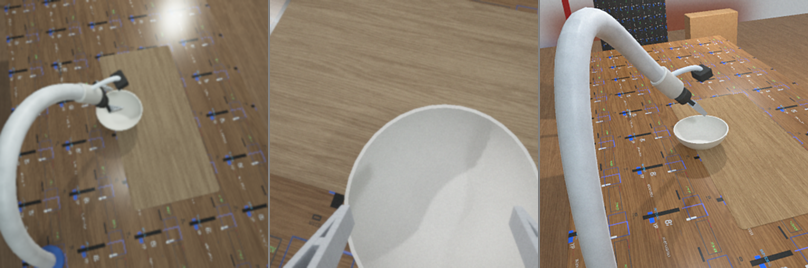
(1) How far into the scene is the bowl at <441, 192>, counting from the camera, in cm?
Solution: 19 cm.
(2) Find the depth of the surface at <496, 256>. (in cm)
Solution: 15 cm.
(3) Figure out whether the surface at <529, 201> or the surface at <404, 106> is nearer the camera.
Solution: The surface at <529, 201>.
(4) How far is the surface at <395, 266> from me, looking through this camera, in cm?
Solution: 16 cm.
